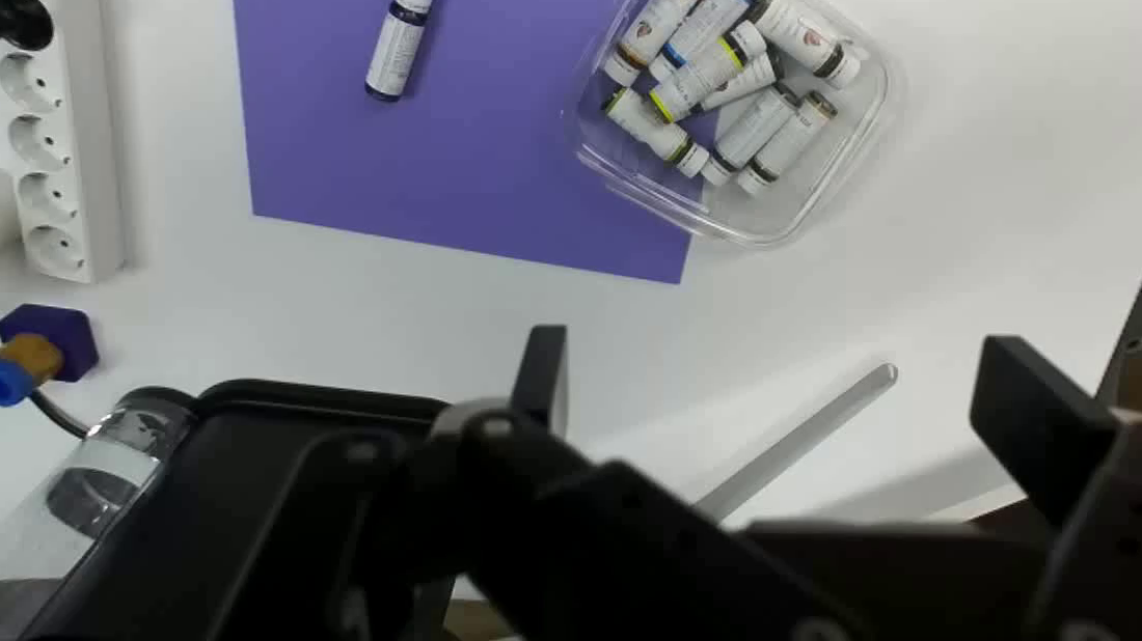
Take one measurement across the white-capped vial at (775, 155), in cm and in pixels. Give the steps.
Actual span ≈ 8.0 cm
Edge pixels: (744, 190), (825, 100)
Span in pixels = √((825 − 744)² + (190 − 100)²) = 121 px
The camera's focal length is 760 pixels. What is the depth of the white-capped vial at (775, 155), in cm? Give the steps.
Distance from the camera = focal length × actual span ÷ span in pixels = 760 × 8.0 ÷ 121 = 50.2 cm
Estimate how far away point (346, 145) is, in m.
0.55
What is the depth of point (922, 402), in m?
0.66
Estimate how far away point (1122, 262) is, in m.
0.58
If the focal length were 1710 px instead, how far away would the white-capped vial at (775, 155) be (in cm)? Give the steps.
Distance from the camera = focal length × actual span ÷ span in pixels = 1710 × 8.0 ÷ 121 = 113.1 cm
